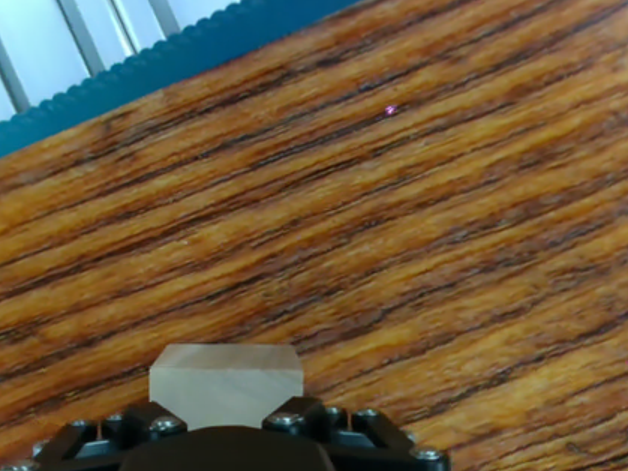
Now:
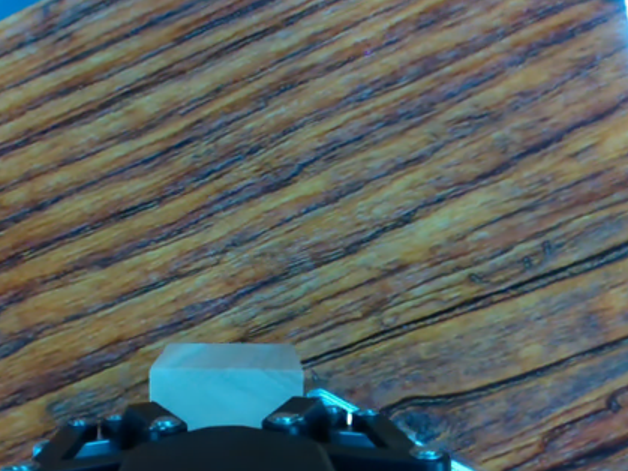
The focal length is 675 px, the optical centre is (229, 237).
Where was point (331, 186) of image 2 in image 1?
[418, 336]
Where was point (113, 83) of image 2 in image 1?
[178, 209]
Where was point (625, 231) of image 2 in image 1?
out of view
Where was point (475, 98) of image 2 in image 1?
[581, 248]
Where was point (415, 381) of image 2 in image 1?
out of view
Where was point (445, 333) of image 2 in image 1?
out of view
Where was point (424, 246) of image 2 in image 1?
[519, 409]
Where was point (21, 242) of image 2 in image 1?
[66, 381]
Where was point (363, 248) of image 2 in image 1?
[450, 407]
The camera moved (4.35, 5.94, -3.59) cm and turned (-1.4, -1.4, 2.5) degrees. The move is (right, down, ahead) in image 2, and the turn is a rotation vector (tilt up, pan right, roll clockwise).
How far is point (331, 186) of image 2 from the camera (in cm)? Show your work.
Same point in image 1: (418, 336)
Lens distortion: small
Without the rotation = (418, 336) rotated by (1.4, 1.4, -2.5) degrees = (439, 311)
Shift in y = 311 − 186 = 125 px
Pixels from centre = 311 − 237 = 74 px
Depth = (focal length × move down − pixels from centre × move ahead) / shift = (675 × 5.94 − 74 × (-3.59)) / 125 = (4009.5 − (-265.66)) / 125 = 4275.16 / 125 = 34.2 cm
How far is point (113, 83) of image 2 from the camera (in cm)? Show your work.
Same point in image 1: (178, 209)
Lens distortion: small
Without the rotation = (178, 209) rotated by (1.4, 1.4, -2.5) degrees = (193, 194)
Shift in y = 194 − 83 = 111 px
Pixels from centre = 194 − 237 = -43 px
Depth = (focal length × move down − pixels from centre × move ahead) / shift = (675 × 5.94 − (-43) × (-3.59)) / 111 = (4009.5 − 154.37) / 111 = 3855.13 / 111 = 34.7 cm
